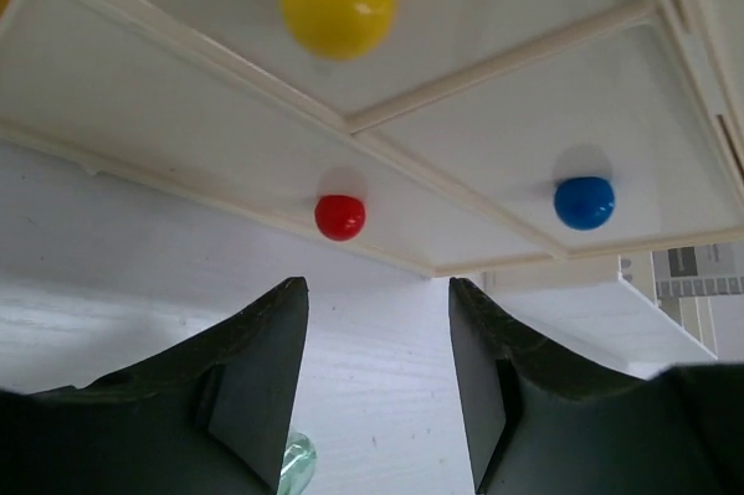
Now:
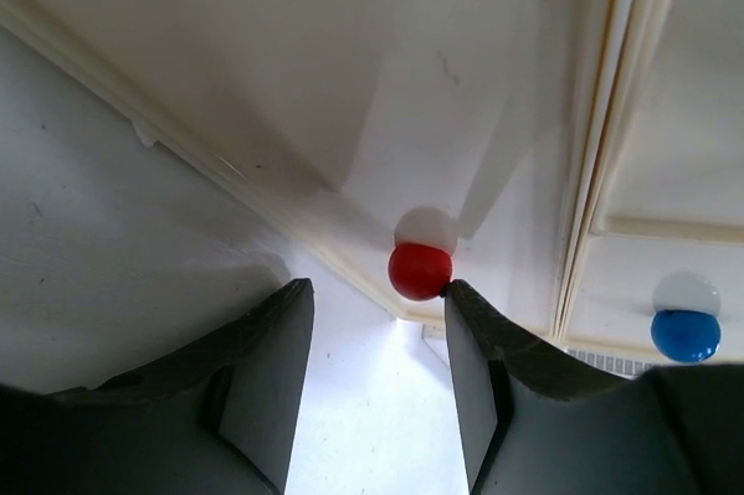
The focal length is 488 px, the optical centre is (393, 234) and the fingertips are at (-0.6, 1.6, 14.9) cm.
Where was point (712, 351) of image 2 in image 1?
[609, 209]
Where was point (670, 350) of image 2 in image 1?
[573, 220]
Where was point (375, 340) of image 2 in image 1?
[401, 297]
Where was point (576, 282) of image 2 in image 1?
[462, 186]
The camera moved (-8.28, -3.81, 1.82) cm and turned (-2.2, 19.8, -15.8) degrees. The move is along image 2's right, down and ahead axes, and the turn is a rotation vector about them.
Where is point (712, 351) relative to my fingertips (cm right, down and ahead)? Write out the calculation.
In image 1: (609, 209)
Lens distortion: small
Without the rotation = (609, 209) rotated by (2.2, -19.8, 15.8) degrees = (431, 226)
Disparity in x = 431 - 712 = -281 px
Pixels from centre = 431 - 393 = 38 px
Depth = (focal length · move right - pixels from centre · move ahead) / disparity = (488 · (-8.28) - 38 · 1.82) / (-281) = (-4040.64 - 69.16) / (-281) = -4109.8 / (-281) = 14.6 cm
Right of the camera ≈ 9.7 cm
Down from the camera ≈ 3.6 cm
From the fingertips = (right, down, depth) - fingertips = (9.7, 3.6, 14.6) - (-0.6, 1.6, 14.9) = (10.3, 2.0, -0.3) cm
Between the fingers? no
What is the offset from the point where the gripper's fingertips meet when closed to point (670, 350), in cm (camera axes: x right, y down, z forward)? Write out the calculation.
In image 1: (573, 220)
Lens distortion: small
Without the rotation = (573, 220) rotated by (2.2, -19.8, 15.8) degrees = (399, 227)
Disparity in x = 399 - 670 = -271 px
Pixels from centre = 399 - 393 = 6 px
Depth = (focal length · move right - pixels from centre · move ahead) / disparity = (488 · (-8.28) - 6 · 1.82) / (-271) = (-4040.64 - 10.92) / (-271) = -4051.56 / (-271) = 15.0 cm
Right of the camera ≈ 8.7 cm
Down from the camera ≈ 3.6 cm
From the fingertips = (right, down, depth) - fingertips = (8.7, 3.6, 15.0) - (-0.6, 1.6, 14.9) = (9.3, 2.0, 0.1) cm
Between the fingers? no
